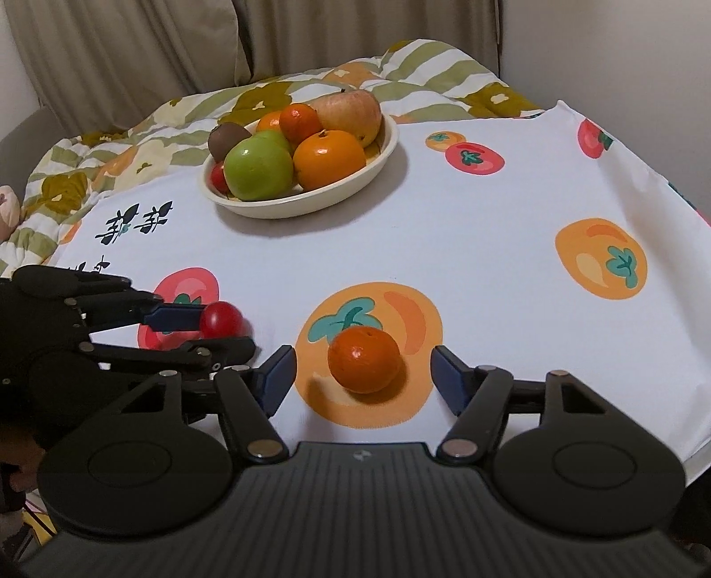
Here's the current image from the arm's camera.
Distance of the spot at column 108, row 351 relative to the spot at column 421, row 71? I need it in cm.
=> 110.0cm
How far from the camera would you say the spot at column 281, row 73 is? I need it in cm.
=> 116.9cm
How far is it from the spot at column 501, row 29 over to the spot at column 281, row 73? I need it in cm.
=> 94.8cm
